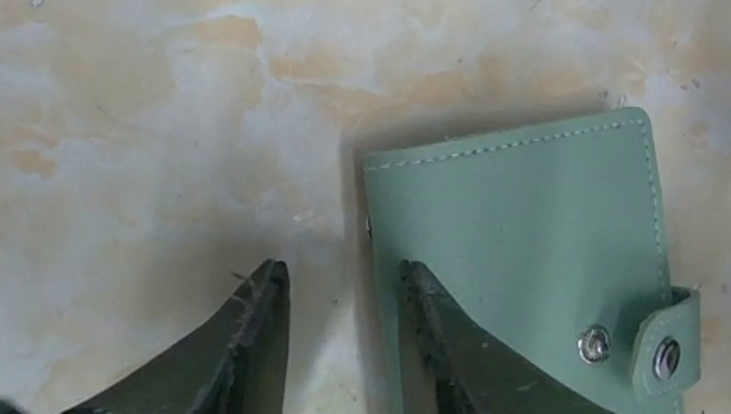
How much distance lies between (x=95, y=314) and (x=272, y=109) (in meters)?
0.05

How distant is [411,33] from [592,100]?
5.6 cm

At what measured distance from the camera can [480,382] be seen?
0.09 m

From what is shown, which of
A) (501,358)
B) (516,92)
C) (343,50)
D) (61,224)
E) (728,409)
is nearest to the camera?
(501,358)

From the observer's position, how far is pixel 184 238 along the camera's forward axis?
0.475ft

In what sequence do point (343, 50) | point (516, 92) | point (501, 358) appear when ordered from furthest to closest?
point (516, 92)
point (343, 50)
point (501, 358)

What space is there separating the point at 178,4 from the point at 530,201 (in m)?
0.09

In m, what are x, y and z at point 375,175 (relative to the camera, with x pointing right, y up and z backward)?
(0.002, 0.007, -0.156)

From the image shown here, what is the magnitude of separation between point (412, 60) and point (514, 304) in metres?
0.06

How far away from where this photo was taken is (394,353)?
0.17 meters

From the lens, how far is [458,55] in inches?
6.72

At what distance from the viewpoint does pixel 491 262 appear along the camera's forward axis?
16.2cm

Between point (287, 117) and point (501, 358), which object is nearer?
point (501, 358)

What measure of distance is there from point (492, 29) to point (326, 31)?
43 millimetres

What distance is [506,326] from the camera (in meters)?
0.16

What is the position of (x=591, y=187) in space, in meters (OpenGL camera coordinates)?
(0.052, 0.005, -0.172)

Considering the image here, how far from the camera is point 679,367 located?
178mm

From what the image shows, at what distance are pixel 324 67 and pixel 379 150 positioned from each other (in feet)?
0.07

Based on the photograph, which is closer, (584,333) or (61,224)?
(61,224)

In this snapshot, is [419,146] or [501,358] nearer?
[501,358]

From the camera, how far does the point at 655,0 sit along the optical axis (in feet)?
0.65

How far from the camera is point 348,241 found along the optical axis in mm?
161

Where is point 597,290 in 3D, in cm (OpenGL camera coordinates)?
(5.4, -1.9, -17.3)
